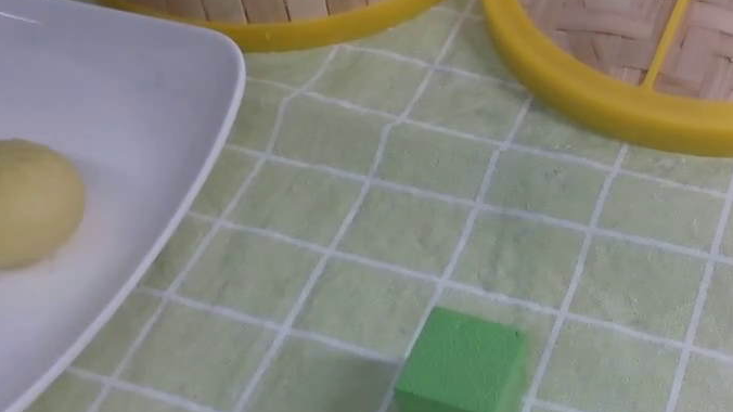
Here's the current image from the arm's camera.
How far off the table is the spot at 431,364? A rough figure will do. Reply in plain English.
It's 4 cm up.

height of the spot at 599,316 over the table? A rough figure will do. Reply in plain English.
It's 0 cm up.

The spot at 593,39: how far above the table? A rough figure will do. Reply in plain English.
Its height is 2 cm.

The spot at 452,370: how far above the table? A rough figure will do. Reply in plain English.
Its height is 4 cm.

